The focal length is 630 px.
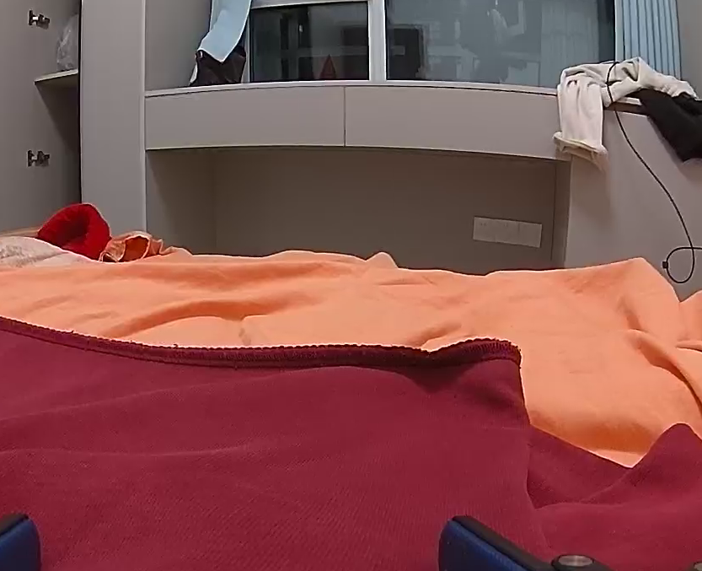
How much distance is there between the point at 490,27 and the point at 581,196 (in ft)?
3.660

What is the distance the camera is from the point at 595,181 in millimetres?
1634

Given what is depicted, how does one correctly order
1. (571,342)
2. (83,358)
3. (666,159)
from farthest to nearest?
(666,159) > (571,342) > (83,358)

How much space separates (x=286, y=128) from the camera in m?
1.849

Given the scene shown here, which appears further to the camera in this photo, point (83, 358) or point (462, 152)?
point (462, 152)

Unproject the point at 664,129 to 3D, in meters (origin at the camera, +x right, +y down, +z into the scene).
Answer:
(0.877, -0.450, 1.549)

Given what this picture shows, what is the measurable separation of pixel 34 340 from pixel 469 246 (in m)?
2.058

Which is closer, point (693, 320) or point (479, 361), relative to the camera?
point (479, 361)

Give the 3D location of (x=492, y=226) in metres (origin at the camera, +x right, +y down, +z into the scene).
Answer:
(0.514, -0.219, 2.228)

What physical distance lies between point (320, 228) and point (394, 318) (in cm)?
191.5

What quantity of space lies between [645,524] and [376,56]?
2.421 metres

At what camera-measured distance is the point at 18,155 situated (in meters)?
2.050

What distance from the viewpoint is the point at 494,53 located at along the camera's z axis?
95.54 inches

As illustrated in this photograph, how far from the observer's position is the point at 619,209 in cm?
162.3

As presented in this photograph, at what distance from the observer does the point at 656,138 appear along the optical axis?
1.563m

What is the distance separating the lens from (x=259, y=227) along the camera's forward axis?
2.433m

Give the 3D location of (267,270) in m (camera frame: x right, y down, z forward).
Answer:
(-0.087, -0.016, 0.656)

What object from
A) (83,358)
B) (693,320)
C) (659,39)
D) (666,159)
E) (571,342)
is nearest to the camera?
(83,358)

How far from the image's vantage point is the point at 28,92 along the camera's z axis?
2052mm

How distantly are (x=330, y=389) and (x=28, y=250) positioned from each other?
98.8 cm

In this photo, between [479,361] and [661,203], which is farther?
[661,203]

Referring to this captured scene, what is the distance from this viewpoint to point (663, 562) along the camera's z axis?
150mm

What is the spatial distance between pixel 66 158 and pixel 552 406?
2391 millimetres
